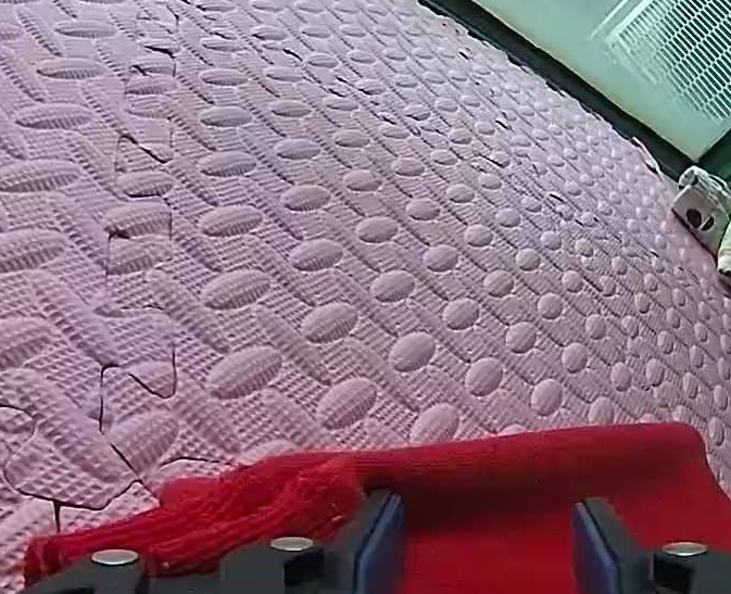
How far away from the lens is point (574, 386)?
36.8cm

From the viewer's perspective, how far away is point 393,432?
0.265 m

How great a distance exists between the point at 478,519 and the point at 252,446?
0.074 m

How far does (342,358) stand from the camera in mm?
276

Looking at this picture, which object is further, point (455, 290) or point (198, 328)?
point (455, 290)

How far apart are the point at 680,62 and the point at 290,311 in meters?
0.780

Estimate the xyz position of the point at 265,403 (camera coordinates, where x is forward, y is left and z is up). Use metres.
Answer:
(0.238, 0.030, -0.031)

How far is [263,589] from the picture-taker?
3.54 inches

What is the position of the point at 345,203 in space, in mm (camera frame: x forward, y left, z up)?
(358, 9, 41)

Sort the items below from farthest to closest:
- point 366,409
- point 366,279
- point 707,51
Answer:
point 707,51
point 366,279
point 366,409

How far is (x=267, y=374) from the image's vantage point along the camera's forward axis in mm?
247

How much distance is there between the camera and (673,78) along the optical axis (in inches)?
35.48

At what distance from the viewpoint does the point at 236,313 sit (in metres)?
0.260

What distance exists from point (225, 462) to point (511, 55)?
2.236 ft

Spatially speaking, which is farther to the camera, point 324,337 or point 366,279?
point 366,279

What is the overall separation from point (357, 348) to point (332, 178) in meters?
0.109

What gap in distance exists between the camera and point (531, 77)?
0.784m

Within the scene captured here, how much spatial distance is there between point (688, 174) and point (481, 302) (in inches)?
19.47

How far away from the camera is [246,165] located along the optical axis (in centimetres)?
32.6

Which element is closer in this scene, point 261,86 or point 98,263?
point 98,263

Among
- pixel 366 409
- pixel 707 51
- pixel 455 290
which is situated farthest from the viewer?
pixel 707 51

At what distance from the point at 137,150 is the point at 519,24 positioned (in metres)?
0.631

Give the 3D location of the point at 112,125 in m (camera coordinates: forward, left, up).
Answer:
(0.288, 0.096, 0.064)
